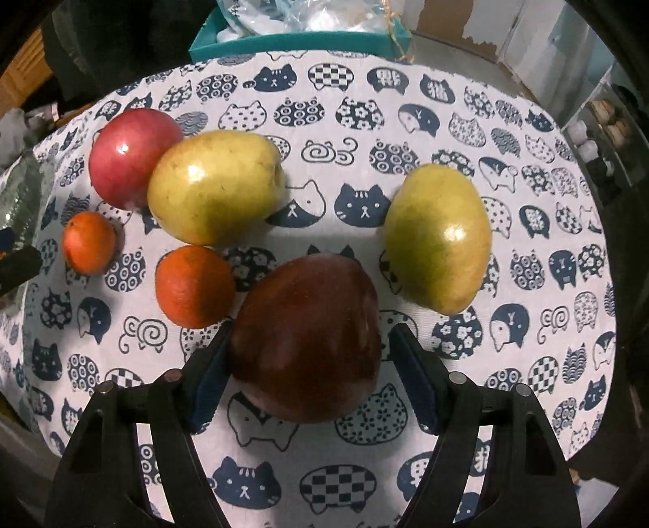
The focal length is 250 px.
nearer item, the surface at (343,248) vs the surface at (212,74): the surface at (343,248)
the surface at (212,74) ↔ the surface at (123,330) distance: 9.5 in
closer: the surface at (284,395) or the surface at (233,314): the surface at (284,395)
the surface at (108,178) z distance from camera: 4.1 in
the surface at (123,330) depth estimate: 5.3 in
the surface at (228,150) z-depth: 4.0 in
